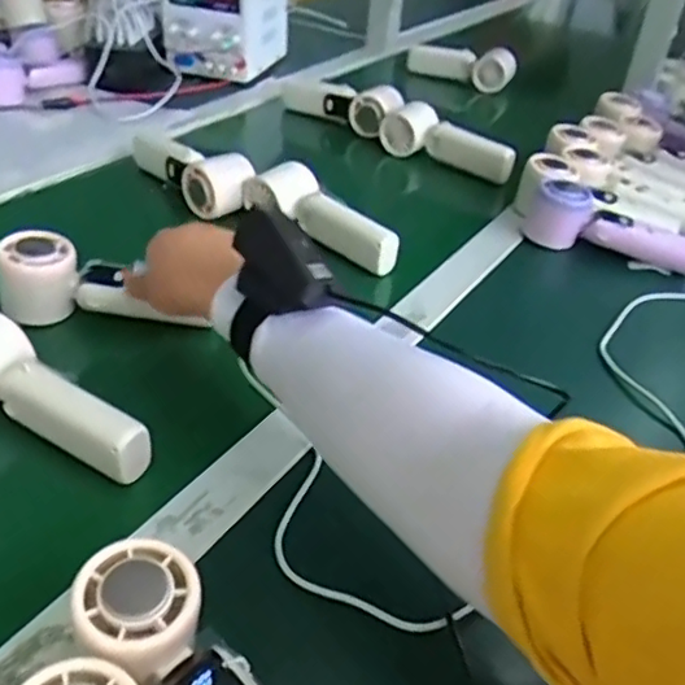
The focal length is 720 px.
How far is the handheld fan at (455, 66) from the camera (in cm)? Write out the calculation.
Edges: (406, 67), (516, 71)
True size ~ 18.2 cm
Size in pixels = sqrt((516 - 406)**2 + (71 - 67)**2) = 110 px
Distance = focal length * true size / size in pixels = 720 * 18.2 / 110 = 119.1 cm
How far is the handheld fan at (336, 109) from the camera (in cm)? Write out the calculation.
Edges: (281, 97), (404, 103)
True size ~ 16.9 cm
Size in pixels = sqrt((404 - 281)**2 + (103 - 97)**2) = 123 px
Distance = focal length * true size / size in pixels = 720 * 16.9 / 123 = 98.9 cm
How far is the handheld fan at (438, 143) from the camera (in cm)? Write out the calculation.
Edges: (381, 120), (516, 157)
True size ~ 17.1 cm
Size in pixels = sqrt((516 - 381)**2 + (157 - 120)**2) = 140 px
Distance = focal length * true size / size in pixels = 720 * 17.1 / 140 = 87.9 cm
